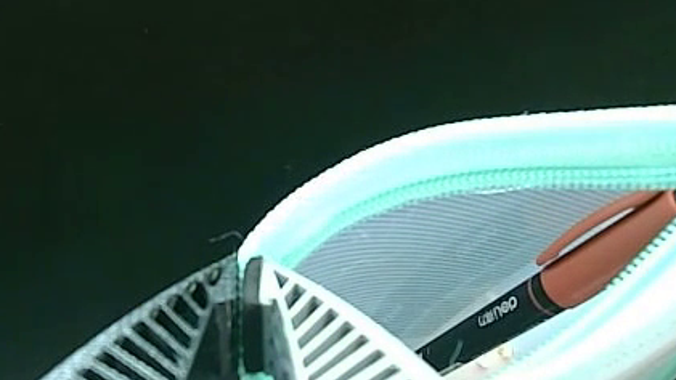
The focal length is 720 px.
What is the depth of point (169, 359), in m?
0.109
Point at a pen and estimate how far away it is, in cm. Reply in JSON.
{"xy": [580, 270], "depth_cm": 16.5}
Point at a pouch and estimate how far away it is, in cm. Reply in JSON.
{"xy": [437, 218], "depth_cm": 16.2}
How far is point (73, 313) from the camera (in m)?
0.259
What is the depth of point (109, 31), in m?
0.264
